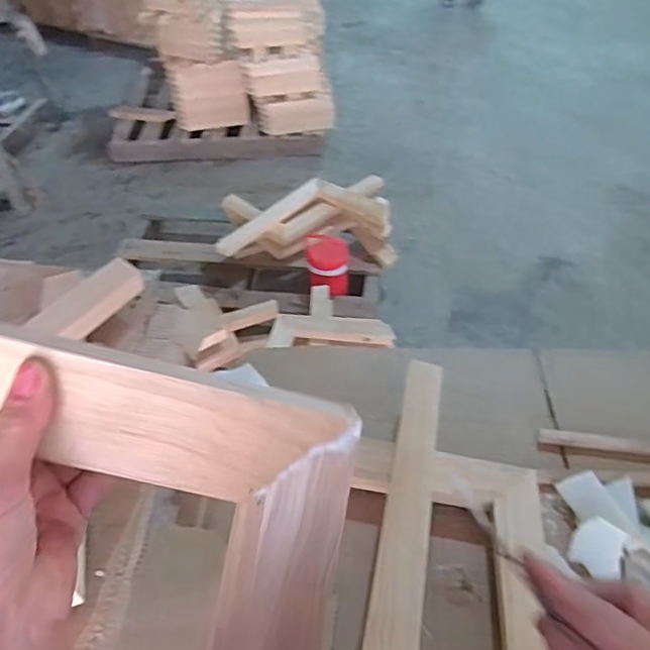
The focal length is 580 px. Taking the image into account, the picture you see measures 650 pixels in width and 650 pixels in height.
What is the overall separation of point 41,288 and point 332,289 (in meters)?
1.031

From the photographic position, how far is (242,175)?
2343mm

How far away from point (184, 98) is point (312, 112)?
1.695 feet

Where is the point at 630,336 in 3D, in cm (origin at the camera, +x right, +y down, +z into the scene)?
(84.6, 3.2, 162.1)

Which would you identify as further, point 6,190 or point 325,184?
point 6,190

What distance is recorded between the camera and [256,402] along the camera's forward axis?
287mm

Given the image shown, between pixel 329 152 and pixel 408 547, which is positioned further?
pixel 329 152

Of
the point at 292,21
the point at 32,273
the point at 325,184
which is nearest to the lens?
the point at 32,273

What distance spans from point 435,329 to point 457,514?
3.811ft

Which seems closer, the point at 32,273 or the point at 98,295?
the point at 98,295

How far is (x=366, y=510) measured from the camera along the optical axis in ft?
2.268

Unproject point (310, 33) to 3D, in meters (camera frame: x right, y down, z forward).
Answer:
(-0.055, -1.093, 2.194)

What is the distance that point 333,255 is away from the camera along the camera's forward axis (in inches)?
65.94

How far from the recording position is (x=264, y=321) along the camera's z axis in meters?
1.533

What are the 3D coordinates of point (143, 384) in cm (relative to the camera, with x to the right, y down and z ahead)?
(-8.5, 2.8, 27.6)

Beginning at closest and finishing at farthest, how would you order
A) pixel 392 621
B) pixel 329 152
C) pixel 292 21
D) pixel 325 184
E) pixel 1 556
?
pixel 1 556
pixel 392 621
pixel 325 184
pixel 292 21
pixel 329 152

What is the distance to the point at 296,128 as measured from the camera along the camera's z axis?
2354mm

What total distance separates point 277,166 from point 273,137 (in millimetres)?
119

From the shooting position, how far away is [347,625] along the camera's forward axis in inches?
25.27

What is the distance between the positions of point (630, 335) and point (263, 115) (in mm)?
1564

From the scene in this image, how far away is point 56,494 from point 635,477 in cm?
70.5

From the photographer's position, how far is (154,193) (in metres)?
2.244

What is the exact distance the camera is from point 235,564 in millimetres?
297
